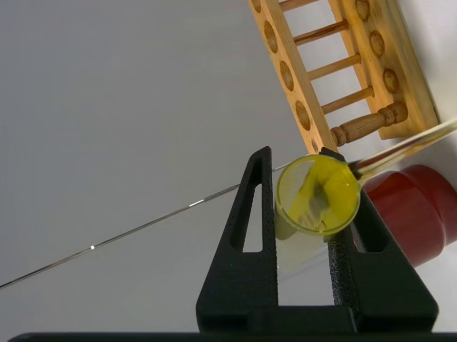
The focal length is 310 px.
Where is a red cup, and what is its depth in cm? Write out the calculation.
Location: (413, 196)
Endpoints: (398, 171), (444, 245)
Apparent span = sqrt((444 - 398)^2 + (245 - 171)^2) = 87 px
Physical span: about 6.5 cm
Distance from the camera = focal length * physical span / apparent span = 310 * 6.5 / 87 = 23.2 cm
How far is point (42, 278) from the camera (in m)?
0.38
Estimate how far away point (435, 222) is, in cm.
22.5
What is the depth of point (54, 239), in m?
0.38
